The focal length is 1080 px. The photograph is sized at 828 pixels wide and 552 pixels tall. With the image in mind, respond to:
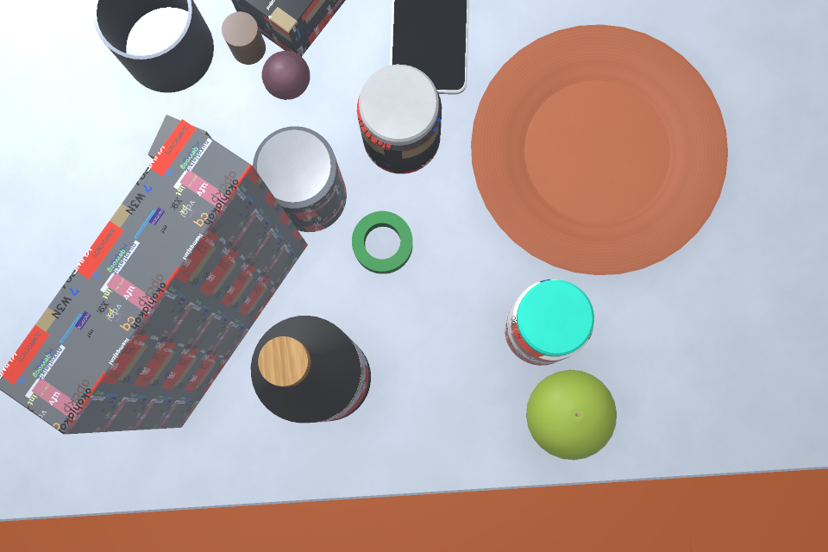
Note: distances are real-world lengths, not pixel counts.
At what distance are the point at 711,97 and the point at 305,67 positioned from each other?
360mm

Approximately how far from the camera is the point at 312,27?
96.0 cm

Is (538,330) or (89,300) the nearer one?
(89,300)

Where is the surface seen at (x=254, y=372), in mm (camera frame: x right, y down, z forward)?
(-112, 67, 758)

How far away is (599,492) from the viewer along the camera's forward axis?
162.4 cm

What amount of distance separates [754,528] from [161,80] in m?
1.128

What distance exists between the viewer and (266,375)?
651 mm

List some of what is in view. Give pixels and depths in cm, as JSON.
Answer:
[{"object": "ball", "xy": [285, 75], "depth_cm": 94.3}, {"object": "can", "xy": [302, 177], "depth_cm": 84.9}]

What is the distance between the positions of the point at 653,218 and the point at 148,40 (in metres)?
0.482

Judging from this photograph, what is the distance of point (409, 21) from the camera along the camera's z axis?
3.223 feet

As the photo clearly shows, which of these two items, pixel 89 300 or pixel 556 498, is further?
pixel 556 498

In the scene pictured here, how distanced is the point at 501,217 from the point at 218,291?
0.950 feet

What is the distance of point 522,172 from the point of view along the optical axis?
0.966 metres

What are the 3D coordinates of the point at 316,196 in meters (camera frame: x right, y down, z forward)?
(-0.076, -0.062, 0.848)

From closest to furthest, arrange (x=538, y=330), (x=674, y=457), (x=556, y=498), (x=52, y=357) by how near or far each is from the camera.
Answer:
(x=52, y=357) → (x=538, y=330) → (x=674, y=457) → (x=556, y=498)

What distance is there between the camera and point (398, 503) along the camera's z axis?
5.333ft

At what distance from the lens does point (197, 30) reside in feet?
3.028

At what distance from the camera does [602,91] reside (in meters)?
0.977
